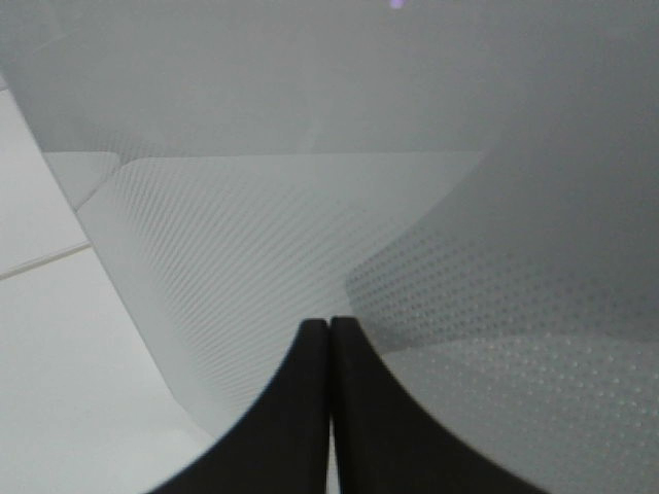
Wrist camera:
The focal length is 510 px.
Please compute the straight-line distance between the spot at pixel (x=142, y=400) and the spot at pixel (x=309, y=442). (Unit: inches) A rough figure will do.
12 inches or so.
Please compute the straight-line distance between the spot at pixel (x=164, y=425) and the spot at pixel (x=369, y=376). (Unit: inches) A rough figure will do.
11 inches or so.
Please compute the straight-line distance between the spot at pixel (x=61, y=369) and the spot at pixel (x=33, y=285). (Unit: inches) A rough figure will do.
5 inches or so.
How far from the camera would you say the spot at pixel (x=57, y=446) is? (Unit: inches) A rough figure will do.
Roughly 13 inches.
